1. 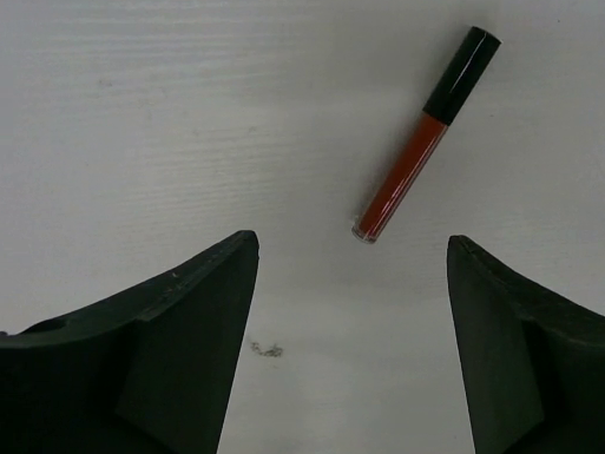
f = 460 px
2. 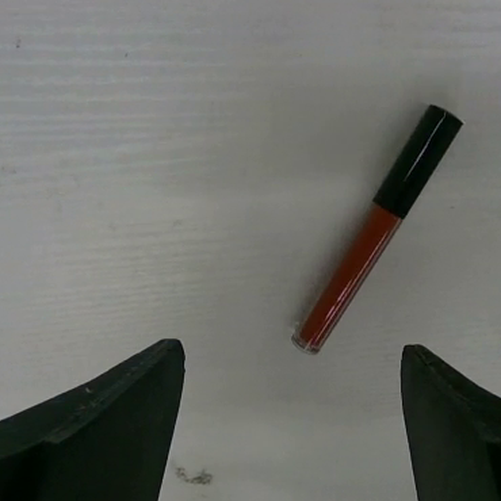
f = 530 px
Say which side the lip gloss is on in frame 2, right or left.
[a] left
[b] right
[b]
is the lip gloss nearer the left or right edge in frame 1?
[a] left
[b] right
[b]
